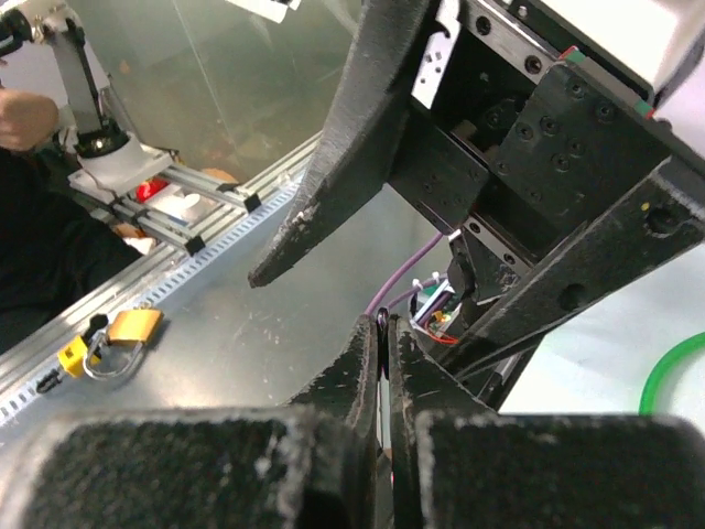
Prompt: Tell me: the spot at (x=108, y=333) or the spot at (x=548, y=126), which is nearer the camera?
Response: The spot at (x=548, y=126)

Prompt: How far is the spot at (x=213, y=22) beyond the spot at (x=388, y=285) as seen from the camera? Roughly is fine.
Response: Around 1026 millimetres

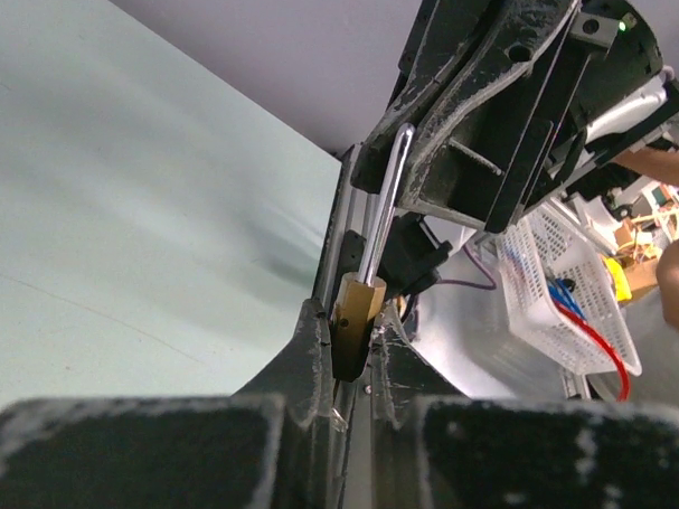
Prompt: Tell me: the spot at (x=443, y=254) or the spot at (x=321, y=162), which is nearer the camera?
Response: The spot at (x=443, y=254)

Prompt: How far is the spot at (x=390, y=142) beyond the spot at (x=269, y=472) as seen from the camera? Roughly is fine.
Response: Around 101 millimetres

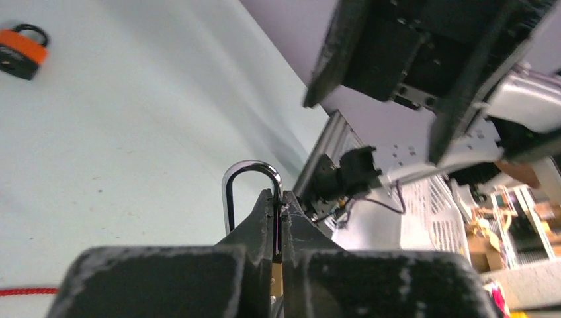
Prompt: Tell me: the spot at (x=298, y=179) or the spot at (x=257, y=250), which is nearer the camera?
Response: The spot at (x=257, y=250)

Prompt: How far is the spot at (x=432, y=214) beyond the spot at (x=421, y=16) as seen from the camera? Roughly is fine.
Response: Around 866 millimetres

